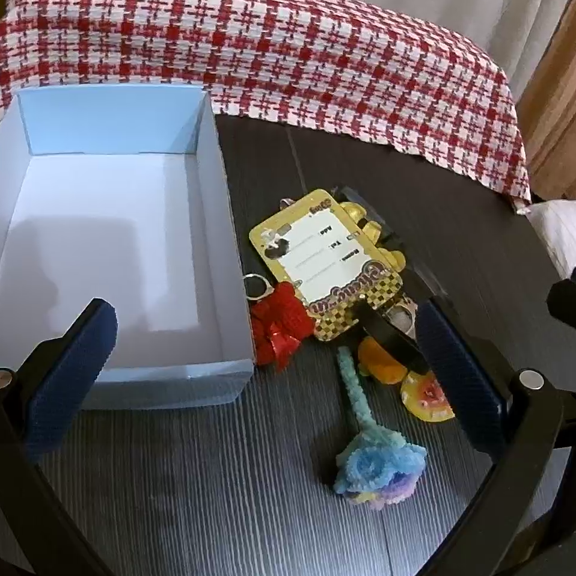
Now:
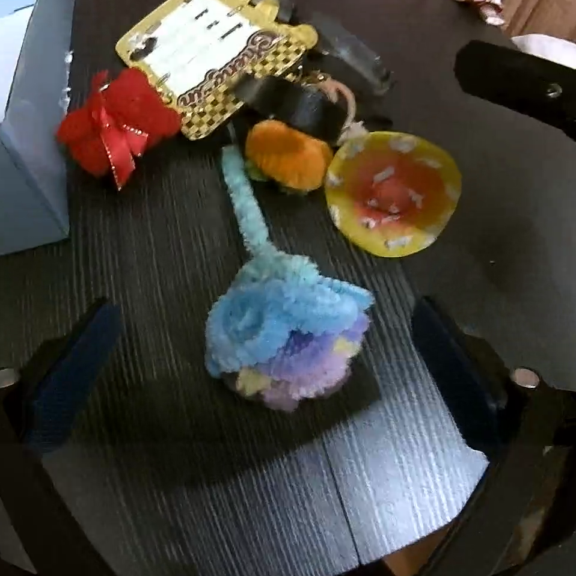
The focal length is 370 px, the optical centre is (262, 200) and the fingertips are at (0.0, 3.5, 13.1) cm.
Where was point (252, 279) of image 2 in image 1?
[369, 443]
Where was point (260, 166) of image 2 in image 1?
[368, 368]
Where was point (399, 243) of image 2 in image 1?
[439, 414]
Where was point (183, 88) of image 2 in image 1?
[313, 297]
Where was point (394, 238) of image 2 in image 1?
[436, 411]
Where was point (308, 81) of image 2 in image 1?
[396, 302]
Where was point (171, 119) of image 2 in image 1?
[309, 325]
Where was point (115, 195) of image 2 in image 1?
[267, 374]
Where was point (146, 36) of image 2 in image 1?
[278, 236]
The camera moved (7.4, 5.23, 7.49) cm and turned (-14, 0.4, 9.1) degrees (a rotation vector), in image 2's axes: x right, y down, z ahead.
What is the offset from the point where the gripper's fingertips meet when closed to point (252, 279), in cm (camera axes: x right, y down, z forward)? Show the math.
In image 1: (369, 443)
Lens distortion: too large to triangulate
Depth ≈ 10.7 cm
Right of the camera = (x - centre x) * depth / focal length = (252 - 262) * 10.7 / 370 = -0.3 cm
Down from the camera = (y - centre y) * depth / focal length = (279 - 200) * 10.7 / 370 = 2.3 cm
Offset = (right, down, depth) - fingertips = (-0.3, 2.3, 10.7) - (0.0, 3.5, 13.1) = (-0.3, -1.2, -2.4) cm
Would closing now pinch that exact spot? maybe
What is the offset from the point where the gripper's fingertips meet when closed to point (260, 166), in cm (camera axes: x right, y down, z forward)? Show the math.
In image 1: (368, 368)
Lens distortion: too large to triangulate
Depth ≈ 14.0 cm
Right of the camera = (x - centre x) * depth / focal length = (260 - 262) * 14.0 / 370 = -0.1 cm
Down from the camera = (y - centre y) * depth / focal length = (166 - 200) * 14.0 / 370 = -1.3 cm
Offset = (right, down, depth) - fingertips = (-0.1, -1.3, 14.0) - (0.0, 3.5, 13.1) = (-0.1, -4.8, 0.9) cm
Would closing now pinch that exact spot? no
